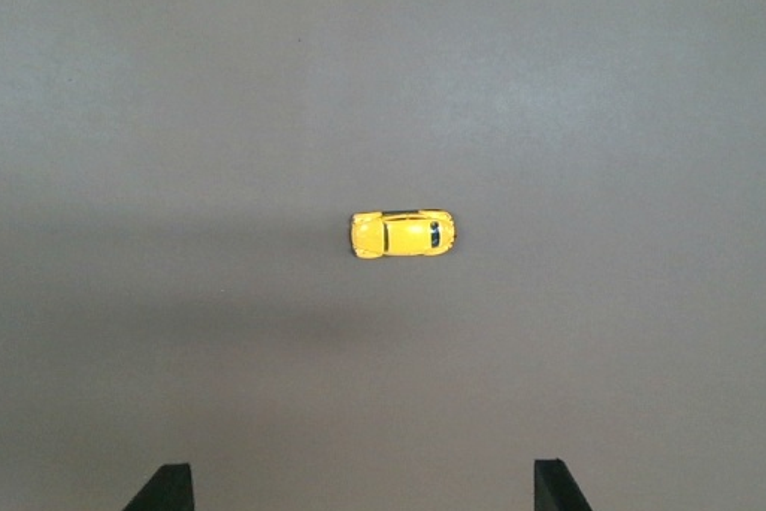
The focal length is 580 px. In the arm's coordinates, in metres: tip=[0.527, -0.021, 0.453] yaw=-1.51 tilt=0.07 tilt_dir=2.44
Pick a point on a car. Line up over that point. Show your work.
Car: pixel (400, 232)
Spot straight below the gripper: (410, 248)
Error right in the picture ≈ -0.010 m
Error up in the picture ≈ 0.016 m
Picture right, in the arm's axes = (cos(yaw), sin(yaw)) = (cos(-1.51), sin(-1.51)) = (0.061, -0.998)
Picture up, in the arm's axes = (-sin(yaw), cos(yaw)) = (0.998, 0.061)
Move = error right × picture right + error up × picture up = -0.010 × (0.061, -0.998) + 0.016 × (0.998, 0.061) = (0.015, 0.011) m
Goal = tip + move = (0.527, -0.021) + (0.015, 0.011) = (0.542, -0.010) m
Length of the move = √(0.015² + 0.011²) = 0.019 m
Lined up already (within 0.02 m)? 0.019 < 0.02, so yes
